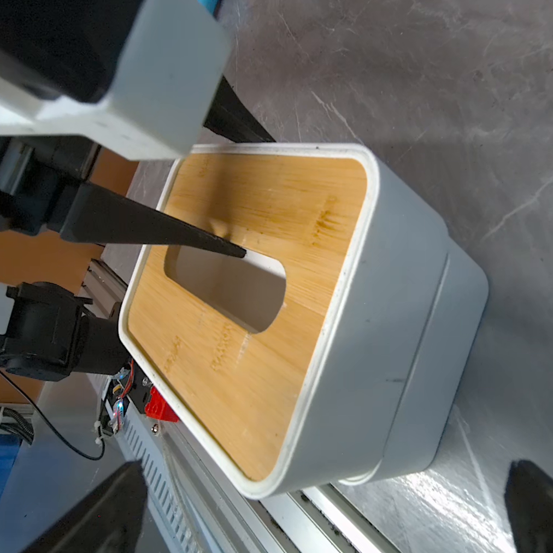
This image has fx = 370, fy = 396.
At what distance from the camera does the bamboo-lidded tissue box at (303,346) appear? Reply in plain English.
I'd say 0.134 metres.
